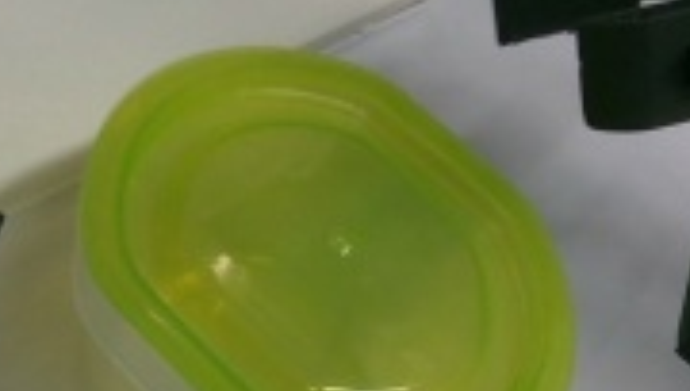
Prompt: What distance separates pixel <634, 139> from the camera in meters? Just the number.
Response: 0.376

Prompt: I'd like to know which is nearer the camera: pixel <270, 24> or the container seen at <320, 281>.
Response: container seen at <320, 281>

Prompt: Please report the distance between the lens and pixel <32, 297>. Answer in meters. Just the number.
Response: 0.195

